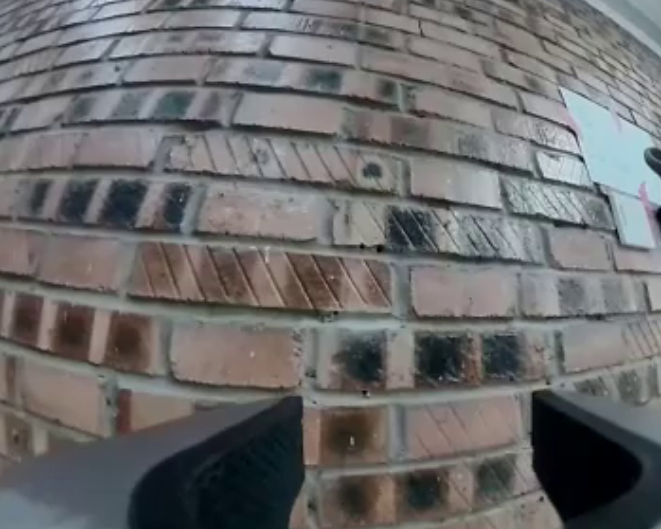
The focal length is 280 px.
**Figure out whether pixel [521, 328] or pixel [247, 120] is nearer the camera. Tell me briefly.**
Depth-wise, of pixel [247, 120] and pixel [521, 328], the nearer is pixel [521, 328].

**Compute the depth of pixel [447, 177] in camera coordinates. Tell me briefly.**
From the viewpoint of this photo, pixel [447, 177] is 28.3 cm away.

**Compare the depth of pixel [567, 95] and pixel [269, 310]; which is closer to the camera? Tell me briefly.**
Of pixel [269, 310] and pixel [567, 95], the one nearer the lens is pixel [269, 310].

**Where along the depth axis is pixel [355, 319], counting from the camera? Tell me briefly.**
Pixel [355, 319] is at a depth of 24.2 cm.

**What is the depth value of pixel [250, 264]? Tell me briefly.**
Looking through the camera, pixel [250, 264] is about 25.3 cm away.

